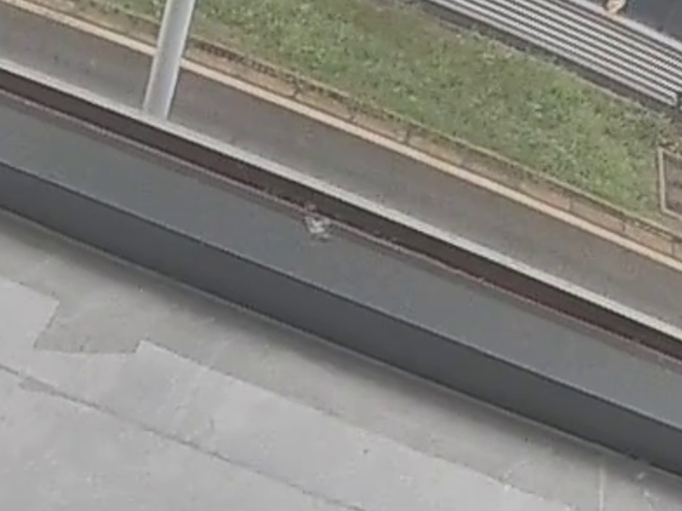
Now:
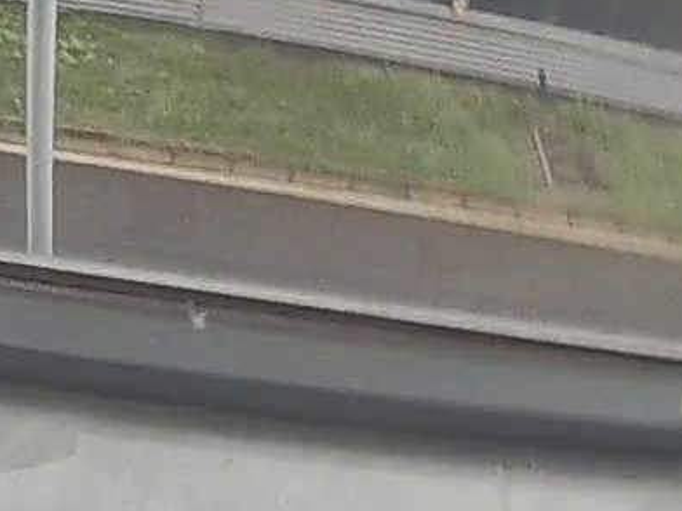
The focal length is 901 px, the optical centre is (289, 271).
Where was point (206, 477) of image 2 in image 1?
[284, 401]
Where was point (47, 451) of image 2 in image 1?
[118, 329]
